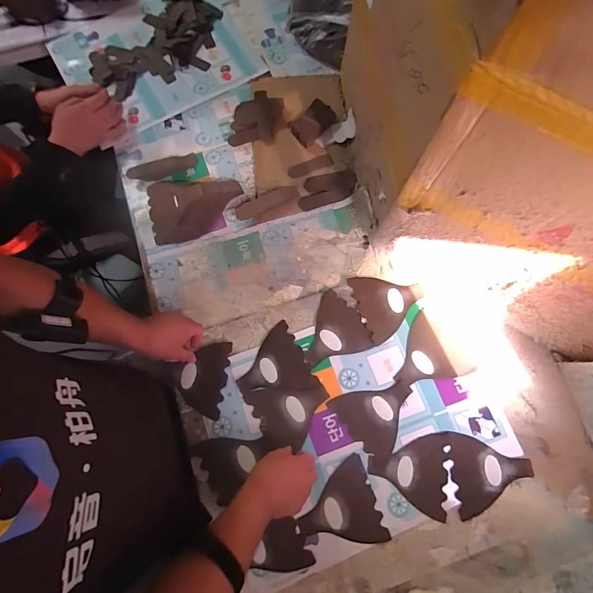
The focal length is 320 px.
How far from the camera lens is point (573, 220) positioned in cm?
39.3

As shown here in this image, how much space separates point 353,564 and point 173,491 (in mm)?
328

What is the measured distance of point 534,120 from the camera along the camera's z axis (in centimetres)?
32.1

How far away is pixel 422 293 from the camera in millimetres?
642

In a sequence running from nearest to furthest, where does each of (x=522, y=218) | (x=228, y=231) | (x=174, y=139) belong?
(x=522, y=218), (x=228, y=231), (x=174, y=139)

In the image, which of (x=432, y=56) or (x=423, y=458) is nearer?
(x=432, y=56)

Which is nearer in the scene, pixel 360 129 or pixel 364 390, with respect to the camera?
pixel 364 390

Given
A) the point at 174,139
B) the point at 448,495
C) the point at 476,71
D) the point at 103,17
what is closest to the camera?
the point at 476,71

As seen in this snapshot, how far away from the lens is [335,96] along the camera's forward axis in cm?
79.4

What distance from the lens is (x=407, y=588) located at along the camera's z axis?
0.53 m

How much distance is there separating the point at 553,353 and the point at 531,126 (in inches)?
18.77

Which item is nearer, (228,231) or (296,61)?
(228,231)

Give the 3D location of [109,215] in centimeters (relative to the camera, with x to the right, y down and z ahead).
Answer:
(-49.8, -21.6, 86.6)

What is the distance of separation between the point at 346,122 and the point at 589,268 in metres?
0.57

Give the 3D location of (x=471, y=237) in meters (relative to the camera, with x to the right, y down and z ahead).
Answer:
(0.276, -0.093, 0.511)

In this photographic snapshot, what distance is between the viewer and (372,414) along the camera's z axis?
598mm

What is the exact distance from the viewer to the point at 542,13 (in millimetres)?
262

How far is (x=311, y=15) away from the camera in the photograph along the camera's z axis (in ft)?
2.68

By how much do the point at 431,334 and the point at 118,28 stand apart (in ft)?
3.60

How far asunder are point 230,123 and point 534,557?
3.408 feet

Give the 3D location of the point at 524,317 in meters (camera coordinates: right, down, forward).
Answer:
(0.420, 0.039, 0.598)

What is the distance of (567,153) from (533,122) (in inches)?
2.02

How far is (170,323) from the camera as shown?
572mm
